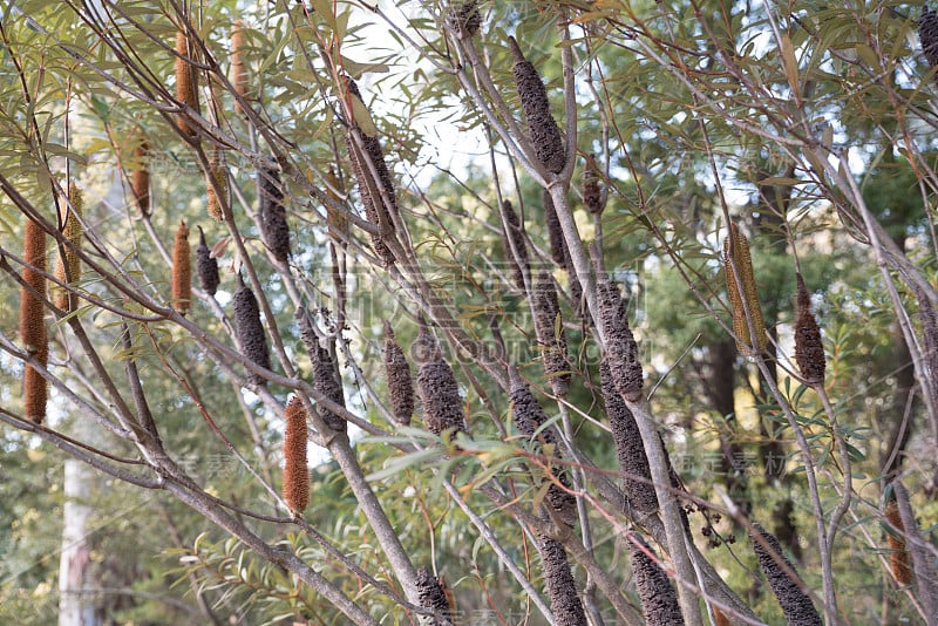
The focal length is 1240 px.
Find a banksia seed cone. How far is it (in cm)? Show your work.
Location: (34, 320)
Opposite edges: (29, 219), (34, 421)
Size in the image = √((34 - 29)² + (421 - 219)²) = 202 px
True size ≈ 18.0 cm
Depth = focal length · true size / size in the image = 1240 · 18.0 / 202 = 110.5 cm
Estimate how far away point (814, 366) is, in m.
1.096
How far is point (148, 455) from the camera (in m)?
1.121
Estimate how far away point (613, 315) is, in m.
0.995
